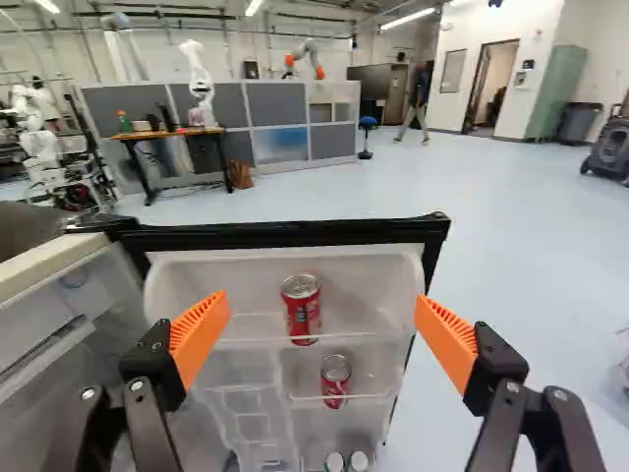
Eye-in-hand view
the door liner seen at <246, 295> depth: 0.36 m
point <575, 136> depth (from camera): 4.94 m
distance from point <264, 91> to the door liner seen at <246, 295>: 3.49 m
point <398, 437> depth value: 0.78 m
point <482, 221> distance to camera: 2.13 m
